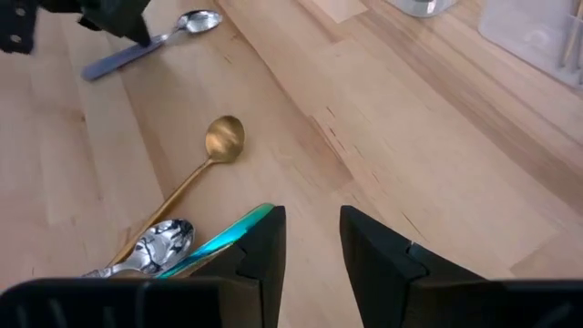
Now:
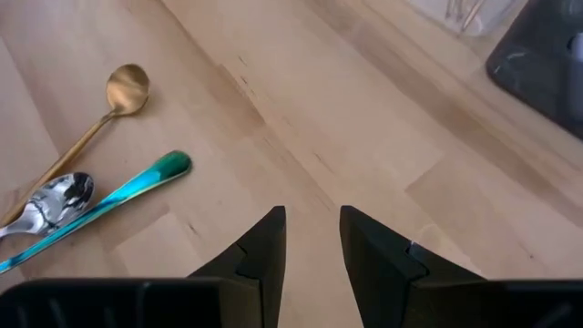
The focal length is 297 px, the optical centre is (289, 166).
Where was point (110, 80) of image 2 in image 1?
[209, 130]
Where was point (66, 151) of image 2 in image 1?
[171, 195]
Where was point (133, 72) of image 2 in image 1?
[230, 123]
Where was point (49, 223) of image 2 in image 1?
[155, 265]
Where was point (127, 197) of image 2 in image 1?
[222, 246]
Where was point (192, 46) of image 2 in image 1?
[282, 96]
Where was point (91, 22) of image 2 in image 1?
[194, 74]
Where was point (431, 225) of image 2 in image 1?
hidden
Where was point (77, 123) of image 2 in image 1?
[180, 168]
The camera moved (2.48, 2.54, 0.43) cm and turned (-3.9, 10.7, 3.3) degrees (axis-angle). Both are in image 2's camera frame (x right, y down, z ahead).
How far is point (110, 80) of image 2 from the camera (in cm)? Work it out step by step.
Match in image 1: (209, 130)
Lens distortion: small
Corrected for the turn = (209, 130) rotated by (3.9, -10.7, -3.3) degrees = (142, 113)
Disparity in y = 113 - 80 = 33 px
Pixels from centre = 113 - 166 = -53 px
Depth = (focal length * move down - pixels from centre * move ahead) / disparity = (297 * 2.54 - (-53) * 0.43) / 33 = (754.38 - (-22.79)) / 33 = 777.17 / 33 = 23.6 cm
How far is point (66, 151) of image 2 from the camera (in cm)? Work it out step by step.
Match in image 1: (171, 195)
Lens distortion: small
Corrected for the turn = (171, 195) rotated by (3.9, -10.7, -3.3) degrees = (103, 186)
Disparity in x = 103 - 66 = 37 px
Pixels from centre = 103 - 289 = -186 px
Depth = (focal length * move right - pixels from centre * move ahead) / disparity = (297 * 2.48 - (-186) * 0.43) / 37 = (736.56 - (-79.98)) / 37 = 816.54 / 37 = 22.1 cm
